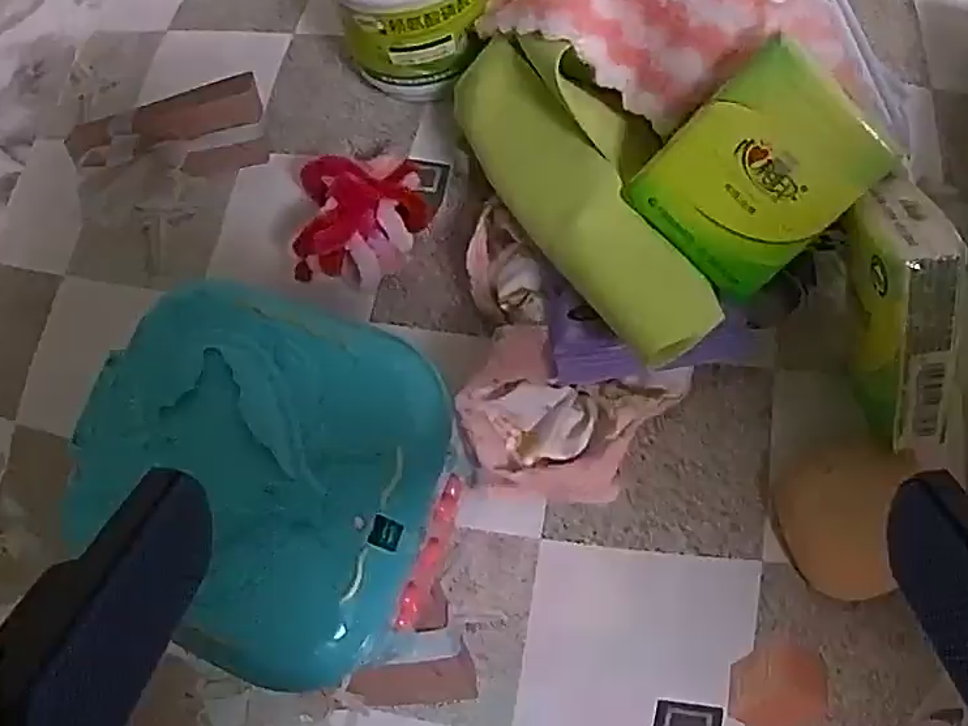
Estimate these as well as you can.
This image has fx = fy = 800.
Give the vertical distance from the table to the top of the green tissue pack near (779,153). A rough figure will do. Around 84 millimetres.
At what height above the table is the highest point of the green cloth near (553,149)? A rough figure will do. Around 57 millimetres.
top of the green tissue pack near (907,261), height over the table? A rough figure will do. Around 76 millimetres.
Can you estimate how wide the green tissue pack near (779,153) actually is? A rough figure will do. Around 62 millimetres.
